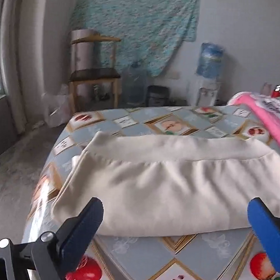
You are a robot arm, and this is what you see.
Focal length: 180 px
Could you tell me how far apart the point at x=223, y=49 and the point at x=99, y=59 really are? 128.4 cm
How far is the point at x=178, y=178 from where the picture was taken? 31.8 cm
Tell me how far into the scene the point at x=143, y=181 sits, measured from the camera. 31.4 cm
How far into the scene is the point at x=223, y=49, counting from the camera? 149.0 cm
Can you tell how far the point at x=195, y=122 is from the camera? 57.3 cm
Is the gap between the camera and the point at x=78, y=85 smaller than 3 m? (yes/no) yes
